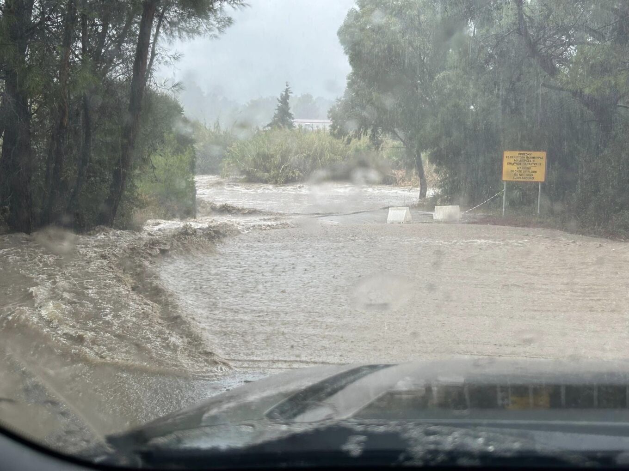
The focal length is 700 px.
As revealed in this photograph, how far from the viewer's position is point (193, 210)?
26.5m

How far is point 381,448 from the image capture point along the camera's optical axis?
2418mm

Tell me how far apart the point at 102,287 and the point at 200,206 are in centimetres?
2110

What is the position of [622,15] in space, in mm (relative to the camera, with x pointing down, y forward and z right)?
(-5816, 18609, 8141)

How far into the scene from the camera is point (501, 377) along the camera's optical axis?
3.66 m

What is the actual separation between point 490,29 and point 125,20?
14761 mm

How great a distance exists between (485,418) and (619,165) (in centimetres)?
1800

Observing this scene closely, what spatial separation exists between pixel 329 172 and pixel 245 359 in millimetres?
42425

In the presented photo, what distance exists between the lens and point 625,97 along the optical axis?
20.2 metres

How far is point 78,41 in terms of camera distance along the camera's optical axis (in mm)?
13188

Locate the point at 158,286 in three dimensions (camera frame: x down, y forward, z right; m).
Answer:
(0.77, 10.59, -2.35)

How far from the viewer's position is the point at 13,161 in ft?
43.4

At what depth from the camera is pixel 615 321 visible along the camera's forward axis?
8.29m

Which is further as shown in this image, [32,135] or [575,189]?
[575,189]

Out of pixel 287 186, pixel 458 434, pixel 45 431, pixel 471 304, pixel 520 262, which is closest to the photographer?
pixel 458 434

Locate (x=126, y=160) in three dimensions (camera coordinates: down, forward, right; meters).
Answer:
(-1.67, 15.61, -4.16)

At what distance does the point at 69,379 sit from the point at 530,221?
18243mm

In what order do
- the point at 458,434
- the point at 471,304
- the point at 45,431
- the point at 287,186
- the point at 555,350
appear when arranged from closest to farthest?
the point at 458,434 < the point at 45,431 < the point at 555,350 < the point at 471,304 < the point at 287,186

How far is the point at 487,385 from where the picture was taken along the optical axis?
3.42m

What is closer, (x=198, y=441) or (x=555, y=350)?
(x=198, y=441)

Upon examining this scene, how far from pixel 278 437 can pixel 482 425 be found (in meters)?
0.75

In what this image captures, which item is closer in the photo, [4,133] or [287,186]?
[4,133]

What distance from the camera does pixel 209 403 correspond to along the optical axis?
3.52 m
